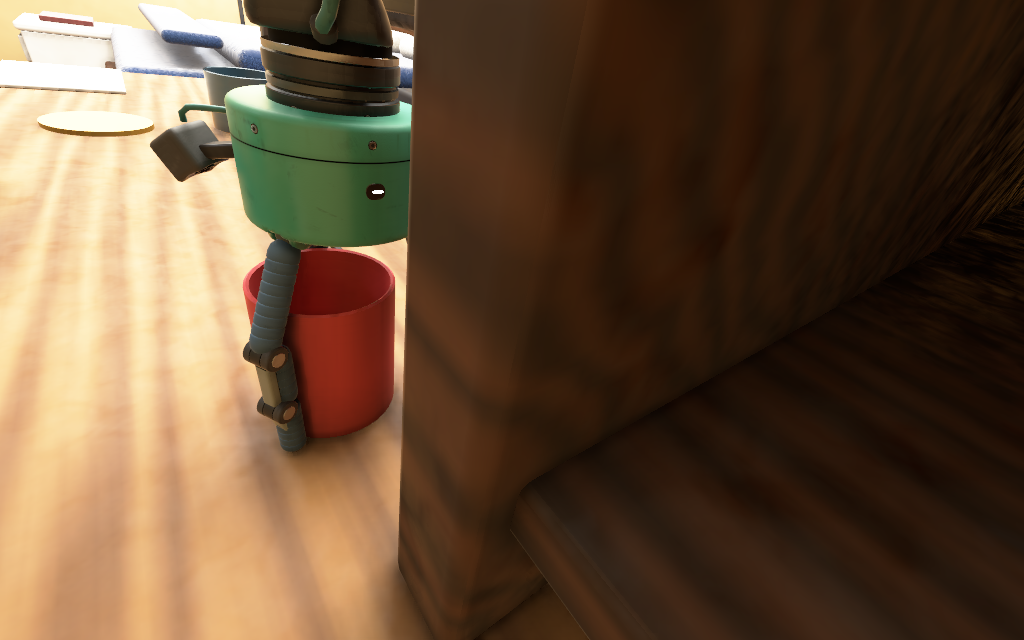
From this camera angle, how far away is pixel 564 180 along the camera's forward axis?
0.285 feet

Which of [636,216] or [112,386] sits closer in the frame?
[636,216]

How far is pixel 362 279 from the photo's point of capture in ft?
1.068

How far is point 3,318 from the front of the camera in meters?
0.344

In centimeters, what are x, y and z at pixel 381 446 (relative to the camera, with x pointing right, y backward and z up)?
(-9.1, -30.1, -8.8)

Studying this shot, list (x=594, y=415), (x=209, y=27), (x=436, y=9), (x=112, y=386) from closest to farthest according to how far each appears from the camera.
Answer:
(x=436, y=9), (x=594, y=415), (x=112, y=386), (x=209, y=27)

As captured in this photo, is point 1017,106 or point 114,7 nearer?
point 1017,106

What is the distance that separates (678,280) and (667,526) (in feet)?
0.274

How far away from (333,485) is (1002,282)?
0.657m

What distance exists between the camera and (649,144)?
96 mm

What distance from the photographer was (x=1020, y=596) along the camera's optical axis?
147 millimetres

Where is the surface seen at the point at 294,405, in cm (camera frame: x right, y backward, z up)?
(-13.2, -26.4, -5.2)

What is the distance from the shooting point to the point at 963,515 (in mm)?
173

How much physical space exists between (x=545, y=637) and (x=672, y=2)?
261mm

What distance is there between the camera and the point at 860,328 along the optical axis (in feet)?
0.989

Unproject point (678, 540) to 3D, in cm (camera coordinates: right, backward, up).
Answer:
(5.5, -14.4, -7.3)

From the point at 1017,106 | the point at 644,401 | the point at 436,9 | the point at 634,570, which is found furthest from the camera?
the point at 1017,106

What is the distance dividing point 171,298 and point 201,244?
11.6cm

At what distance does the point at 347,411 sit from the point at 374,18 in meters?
0.225

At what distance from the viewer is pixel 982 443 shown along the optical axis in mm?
215

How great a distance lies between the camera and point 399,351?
38.8 centimetres

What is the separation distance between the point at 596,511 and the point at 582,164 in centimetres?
11.6
